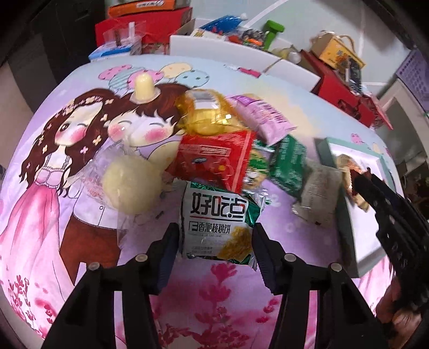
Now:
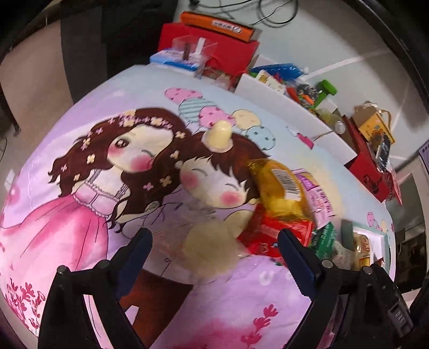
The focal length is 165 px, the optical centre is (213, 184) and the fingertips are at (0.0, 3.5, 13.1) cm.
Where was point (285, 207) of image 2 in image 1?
[203, 119]
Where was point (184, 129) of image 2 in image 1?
[113, 96]
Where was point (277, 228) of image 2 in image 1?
[199, 142]
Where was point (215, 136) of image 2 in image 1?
[137, 89]
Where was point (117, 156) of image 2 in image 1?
[61, 137]
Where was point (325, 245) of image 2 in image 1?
[289, 161]
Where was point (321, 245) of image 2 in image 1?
[281, 161]
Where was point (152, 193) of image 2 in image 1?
[88, 154]
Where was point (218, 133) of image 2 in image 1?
[138, 85]
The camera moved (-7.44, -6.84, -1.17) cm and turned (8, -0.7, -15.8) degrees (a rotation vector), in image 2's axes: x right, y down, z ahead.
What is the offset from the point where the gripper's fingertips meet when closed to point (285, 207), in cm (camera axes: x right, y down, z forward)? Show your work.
In image 1: (203, 119)
Lens distortion: too large to triangulate
Depth ≈ 17.0 cm
Right of the camera ≈ 8.0 cm
Down from the camera ≈ 2.5 cm
From the fingertips = (right, down, depth) - fingertips = (8.0, 2.5, 17.0) - (0.0, 3.5, 13.1) = (8.0, -1.0, 3.9) cm
Is that point where the fingertips would close? no
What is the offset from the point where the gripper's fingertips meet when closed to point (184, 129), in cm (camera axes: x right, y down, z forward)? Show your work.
In image 1: (113, 96)
Lens distortion: too large to triangulate
Depth ≈ 23.6 cm
Right of the camera ≈ -4.5 cm
Down from the camera ≈ -8.3 cm
From the fingertips = (right, down, depth) - fingertips = (-4.5, -8.3, 23.6) - (0.0, 3.5, 13.1) = (-4.5, -11.8, 10.5) cm
Is that point where the fingertips would close? no
